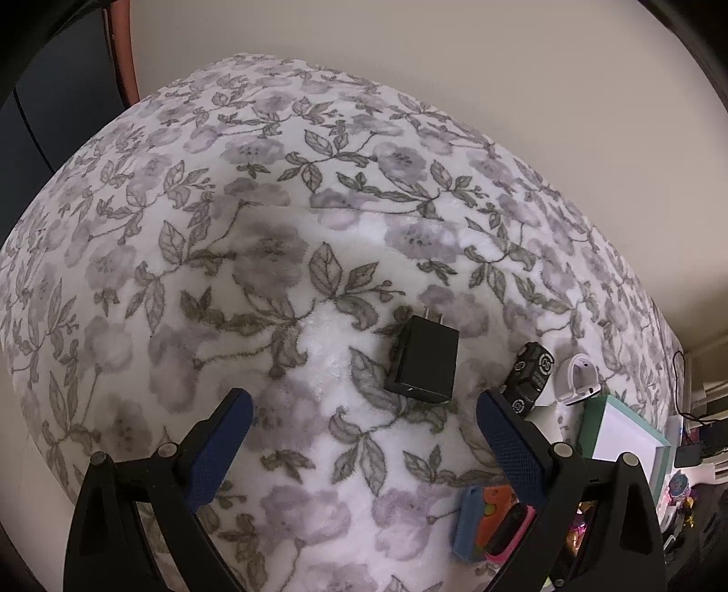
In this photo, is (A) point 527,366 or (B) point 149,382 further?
(A) point 527,366

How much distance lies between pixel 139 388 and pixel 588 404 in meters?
0.41

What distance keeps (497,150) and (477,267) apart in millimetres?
245

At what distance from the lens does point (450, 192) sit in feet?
0.91

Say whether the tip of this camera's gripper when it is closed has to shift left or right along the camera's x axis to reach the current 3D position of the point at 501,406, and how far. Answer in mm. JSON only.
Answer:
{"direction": "right", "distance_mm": 52}

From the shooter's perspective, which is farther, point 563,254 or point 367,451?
point 563,254

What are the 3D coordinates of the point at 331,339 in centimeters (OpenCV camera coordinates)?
(-2.2, 1.8, 19.9)

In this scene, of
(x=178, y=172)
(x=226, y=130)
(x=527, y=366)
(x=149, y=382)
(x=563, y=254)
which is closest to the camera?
(x=149, y=382)

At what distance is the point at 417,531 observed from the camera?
0.519 ft

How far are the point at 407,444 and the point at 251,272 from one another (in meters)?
0.17

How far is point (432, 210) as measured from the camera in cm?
26.1

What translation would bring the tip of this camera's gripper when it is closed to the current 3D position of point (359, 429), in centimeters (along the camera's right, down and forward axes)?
(-0.2, 4.5, 4.9)

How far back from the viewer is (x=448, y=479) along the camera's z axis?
0.579 ft

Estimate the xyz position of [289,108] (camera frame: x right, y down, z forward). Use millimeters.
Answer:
(-99, -276, 294)

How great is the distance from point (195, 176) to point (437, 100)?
0.38 m

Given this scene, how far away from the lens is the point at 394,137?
299mm

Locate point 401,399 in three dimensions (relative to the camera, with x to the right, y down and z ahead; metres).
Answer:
(0.027, 0.061, 0.192)

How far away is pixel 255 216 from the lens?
22.2 cm

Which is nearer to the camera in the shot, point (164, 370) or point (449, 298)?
point (164, 370)

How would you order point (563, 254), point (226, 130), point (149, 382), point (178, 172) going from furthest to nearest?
point (563, 254) → point (226, 130) → point (178, 172) → point (149, 382)

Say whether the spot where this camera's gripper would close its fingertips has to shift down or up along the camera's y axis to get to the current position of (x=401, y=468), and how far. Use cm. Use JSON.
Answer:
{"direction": "down", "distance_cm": 7.5}

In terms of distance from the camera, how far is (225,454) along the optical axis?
8.0 centimetres

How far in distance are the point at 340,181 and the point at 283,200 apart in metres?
0.06

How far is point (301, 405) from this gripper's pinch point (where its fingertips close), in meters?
0.07

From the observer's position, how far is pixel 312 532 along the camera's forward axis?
0.15 metres

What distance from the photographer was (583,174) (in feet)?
1.01

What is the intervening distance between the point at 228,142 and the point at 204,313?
21.2cm
